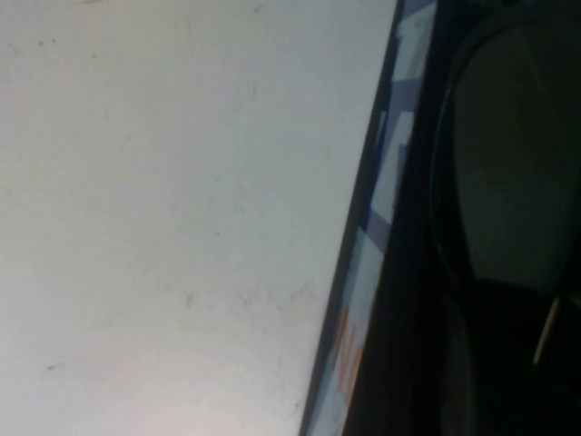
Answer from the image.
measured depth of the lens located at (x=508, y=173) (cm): 14.0
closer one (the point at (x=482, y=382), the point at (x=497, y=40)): point at (x=482, y=382)
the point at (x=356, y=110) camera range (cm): 15.0
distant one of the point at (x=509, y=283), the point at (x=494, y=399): point at (x=509, y=283)
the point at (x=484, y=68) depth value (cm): 13.6
